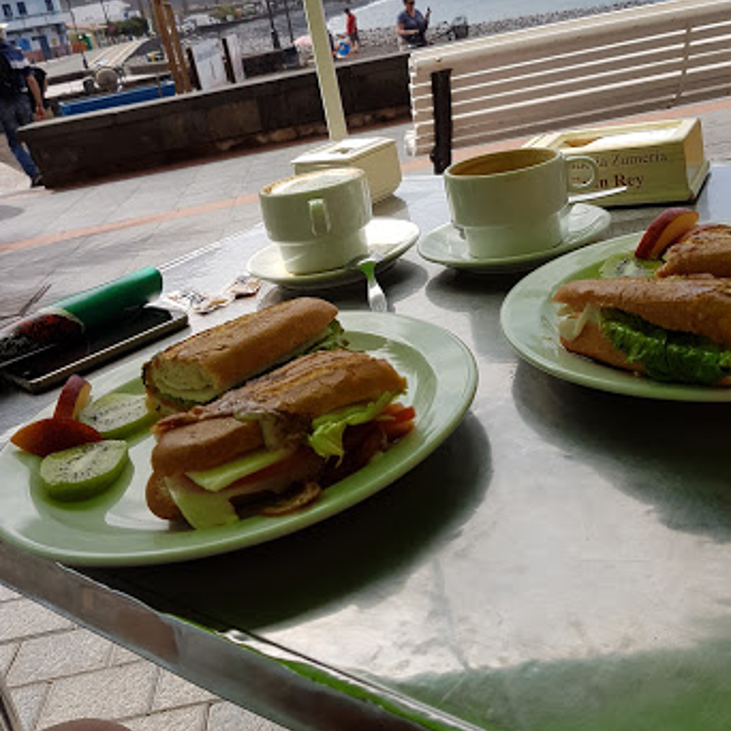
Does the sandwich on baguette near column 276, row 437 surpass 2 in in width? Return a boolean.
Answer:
true
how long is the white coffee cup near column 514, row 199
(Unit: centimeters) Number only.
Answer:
10.8
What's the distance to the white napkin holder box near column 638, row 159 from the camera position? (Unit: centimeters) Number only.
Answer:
95.3
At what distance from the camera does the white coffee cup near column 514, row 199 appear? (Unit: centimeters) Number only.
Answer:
80.1
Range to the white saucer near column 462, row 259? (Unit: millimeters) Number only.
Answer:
836
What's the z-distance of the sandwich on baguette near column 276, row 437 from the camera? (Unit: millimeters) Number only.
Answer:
551
